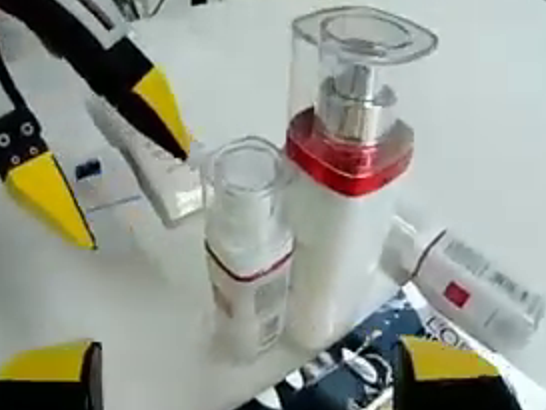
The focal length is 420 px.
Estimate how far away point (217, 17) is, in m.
0.579
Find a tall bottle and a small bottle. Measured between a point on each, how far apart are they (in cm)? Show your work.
Tall bottle: pixel (349, 143), depth ~ 12.9 cm
Small bottle: pixel (247, 173), depth ~ 13.7 cm
Gap in the image plane ~ 3.3 cm
Depth gap = 13.7 - 12.9 = 0.8 cm
Distance = sqrt(gap in the image plane**2 + depth gap**2) = sqrt(3.3**2 + 0.8**2) = 3.4 cm
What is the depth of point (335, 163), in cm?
13.0
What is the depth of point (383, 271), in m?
0.246
